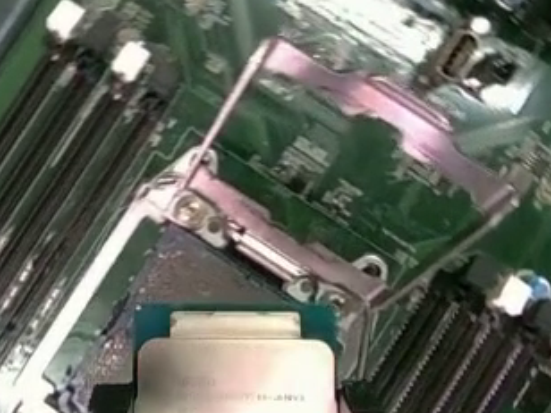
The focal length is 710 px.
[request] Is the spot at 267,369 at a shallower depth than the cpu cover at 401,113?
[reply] yes
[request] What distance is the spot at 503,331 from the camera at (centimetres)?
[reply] The spot at 503,331 lies at roughly 20.1 centimetres from the camera.
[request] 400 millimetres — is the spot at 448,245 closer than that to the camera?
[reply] yes
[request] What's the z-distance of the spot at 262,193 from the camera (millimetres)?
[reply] The range from the camera to the spot at 262,193 is 199 millimetres.
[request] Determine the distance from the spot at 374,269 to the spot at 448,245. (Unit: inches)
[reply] The vector from the spot at 374,269 to the spot at 448,245 has a length of 0.8 inches.
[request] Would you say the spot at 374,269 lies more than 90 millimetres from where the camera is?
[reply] yes
